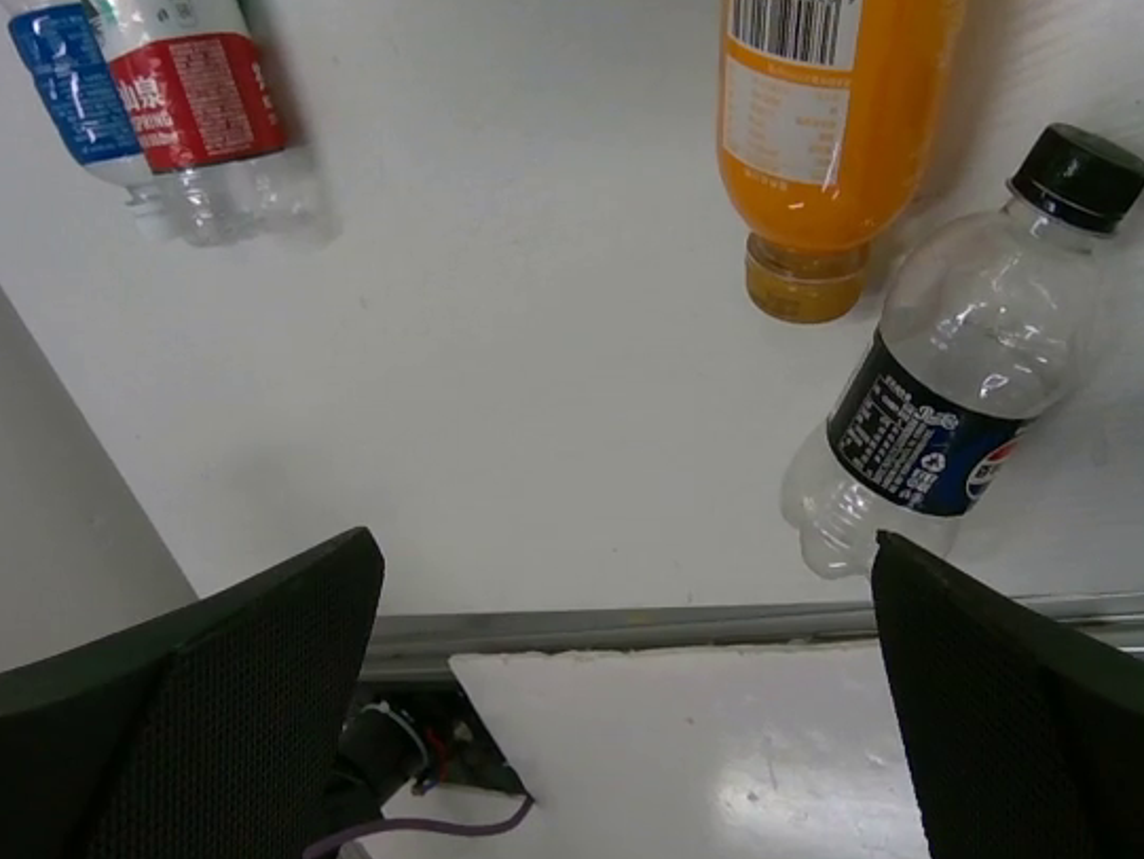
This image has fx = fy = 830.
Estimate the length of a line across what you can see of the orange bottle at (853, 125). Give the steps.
Real size ≈ 6.0 cm
Opposite edges: (717, 122), (936, 128)
Size in pixels = √((936 − 717)² + (128 − 122)²) = 219 px
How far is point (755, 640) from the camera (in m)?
0.41
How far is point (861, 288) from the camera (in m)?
0.28
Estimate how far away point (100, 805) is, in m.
0.08
